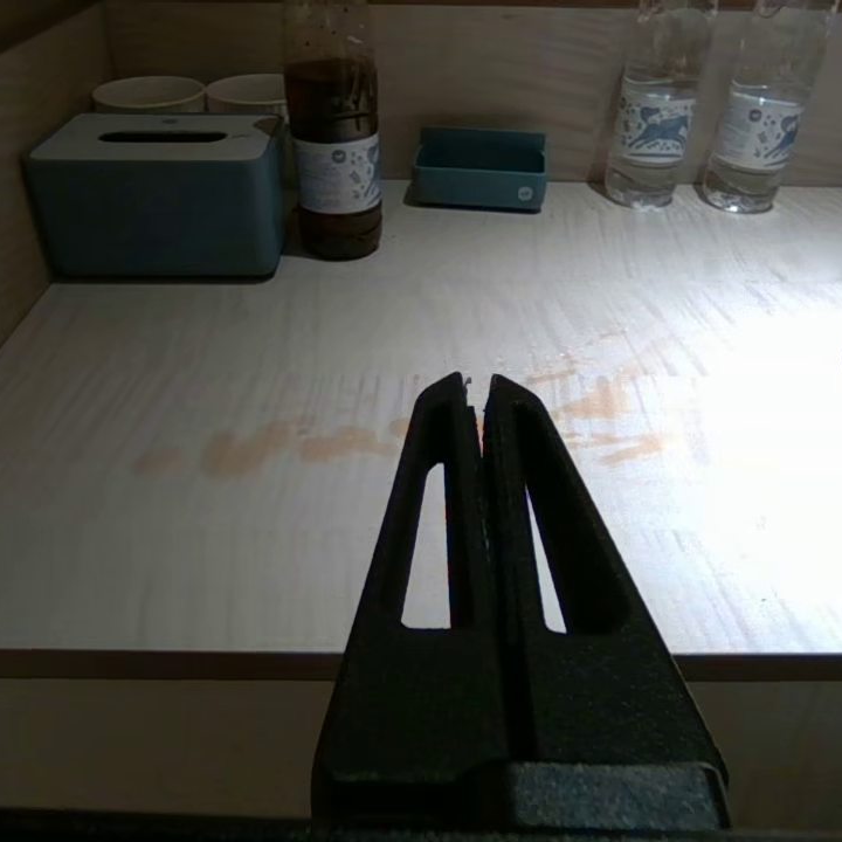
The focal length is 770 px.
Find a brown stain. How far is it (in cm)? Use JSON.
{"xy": [236, 454], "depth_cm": 40.6}
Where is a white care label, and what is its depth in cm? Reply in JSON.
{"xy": [336, 165], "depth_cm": 53.3}
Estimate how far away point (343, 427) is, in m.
0.42
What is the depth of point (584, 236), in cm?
62.8
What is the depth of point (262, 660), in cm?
31.4
